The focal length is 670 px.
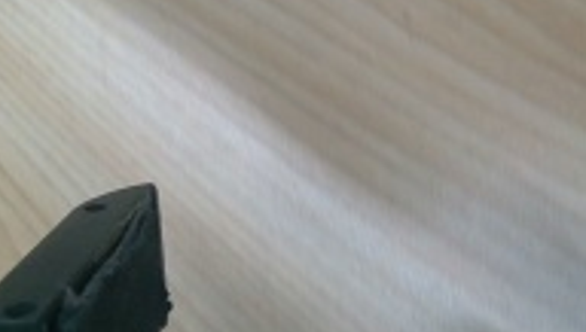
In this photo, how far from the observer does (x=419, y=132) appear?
0.138 metres

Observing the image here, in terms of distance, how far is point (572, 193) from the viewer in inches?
5.26

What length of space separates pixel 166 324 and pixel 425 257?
4.9 centimetres

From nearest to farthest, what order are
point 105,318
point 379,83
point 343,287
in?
point 105,318
point 343,287
point 379,83

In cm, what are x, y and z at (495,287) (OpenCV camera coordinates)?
(3.9, 2.3, 12.3)

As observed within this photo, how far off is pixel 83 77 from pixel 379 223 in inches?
2.66

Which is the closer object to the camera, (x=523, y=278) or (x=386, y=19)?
(x=523, y=278)

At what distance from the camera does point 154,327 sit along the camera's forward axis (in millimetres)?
105

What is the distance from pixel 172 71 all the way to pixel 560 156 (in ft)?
0.276

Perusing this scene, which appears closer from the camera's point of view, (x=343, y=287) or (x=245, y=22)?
(x=343, y=287)

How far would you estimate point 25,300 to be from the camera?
0.222 ft

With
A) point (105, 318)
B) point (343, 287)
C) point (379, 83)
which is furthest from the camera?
point (379, 83)

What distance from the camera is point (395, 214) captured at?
12.9 centimetres

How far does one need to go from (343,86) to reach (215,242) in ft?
0.144

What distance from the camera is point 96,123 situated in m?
0.135

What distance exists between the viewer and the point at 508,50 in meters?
0.150

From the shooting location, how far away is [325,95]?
0.464 feet

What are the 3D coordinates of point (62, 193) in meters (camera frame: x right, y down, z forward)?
(-0.043, 0.005, 0.128)

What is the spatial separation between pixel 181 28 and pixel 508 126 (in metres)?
0.074

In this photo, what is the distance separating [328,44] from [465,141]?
0.037 metres

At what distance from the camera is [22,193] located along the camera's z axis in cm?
12.7

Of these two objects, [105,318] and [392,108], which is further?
[392,108]

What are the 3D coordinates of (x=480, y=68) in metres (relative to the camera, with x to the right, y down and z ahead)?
(0.043, -0.022, 0.147)
